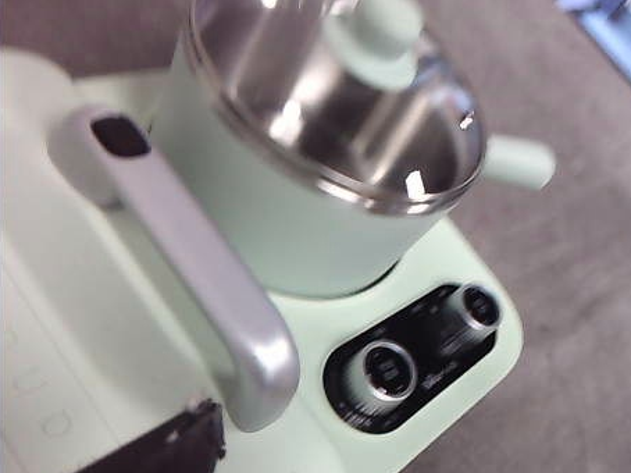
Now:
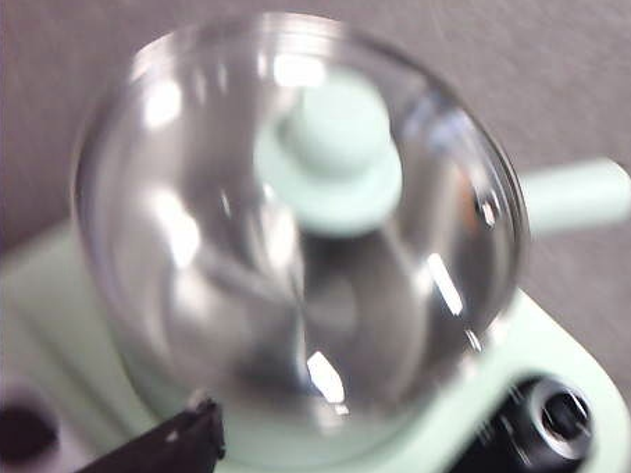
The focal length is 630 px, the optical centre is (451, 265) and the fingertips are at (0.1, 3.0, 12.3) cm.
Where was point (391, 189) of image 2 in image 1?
[405, 80]
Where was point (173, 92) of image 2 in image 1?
out of view
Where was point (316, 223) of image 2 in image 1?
[354, 68]
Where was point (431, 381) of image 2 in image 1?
[392, 203]
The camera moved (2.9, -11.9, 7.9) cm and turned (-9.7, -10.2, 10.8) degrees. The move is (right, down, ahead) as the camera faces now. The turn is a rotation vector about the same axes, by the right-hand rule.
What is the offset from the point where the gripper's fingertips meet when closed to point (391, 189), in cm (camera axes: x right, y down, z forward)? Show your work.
Match in image 1: (405, 80)
Lens distortion: small
Corrected for the turn = (405, 80) rotated by (9.7, 10.2, -10.8) degrees = (471, -40)
Parallax in y = -40 - 189 = -229 px
Pixels from centre = -40 - 265 = -305 px
Depth = (focal length * move down - pixels from centre * move ahead) / parallax = (630 * (-11.9) - (-305) * 7.9) / (-229) = (-7497 - (-2409.5)) / (-229) = -5087.5 / (-229) = 22.2 cm
Right of the camera = (x - centre x) * depth / focal length = (391 - 451) * 22.2 / 630 = -2.1 cm
Down from the camera = (y - centre y) * depth / focal length = (189 - 265) * 22.2 / 630 = -2.7 cm
From the fingertips = (right, down, depth) - fingertips = (-2.1, -2.7, 22.2) - (0.1, 3.0, 12.3) = (-2.2, -5.7, 9.9) cm
Between the fingers? no
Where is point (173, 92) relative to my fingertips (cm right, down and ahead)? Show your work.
Match in image 1: out of view, so can't triangulate
Depth by eye ≈ 22.0 cm
Right of the camera = (x - centre x) * depth / focal length = (173 - 451) * 22.0 / 630 = -9.7 cm
Down from the camera = (y - centre y) * depth / focal length = (92 - 265) * 22.0 / 630 = -6.0 cm
From the fingertips = (right, down, depth) - fingertips = (-9.7, -6.0, 22.0) - (0.1, 3.0, 12.3) = (-9.8, -9.0, 9.7) cm
Between the fingers? no
